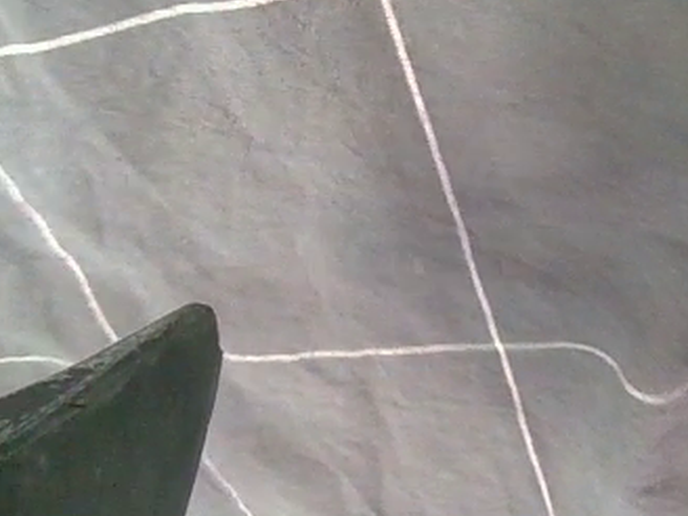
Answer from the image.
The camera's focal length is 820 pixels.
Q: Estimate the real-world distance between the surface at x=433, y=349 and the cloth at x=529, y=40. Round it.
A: Approx. 8 cm.
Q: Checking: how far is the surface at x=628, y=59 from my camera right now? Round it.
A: Approx. 13 cm.
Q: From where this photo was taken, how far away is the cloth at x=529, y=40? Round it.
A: Approx. 13 cm.
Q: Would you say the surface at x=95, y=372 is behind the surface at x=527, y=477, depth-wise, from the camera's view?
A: Nope.
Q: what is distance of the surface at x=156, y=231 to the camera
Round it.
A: Approx. 19 cm.
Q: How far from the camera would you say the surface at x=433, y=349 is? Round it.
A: Approx. 19 cm.
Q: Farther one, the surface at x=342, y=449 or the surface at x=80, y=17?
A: The surface at x=342, y=449.
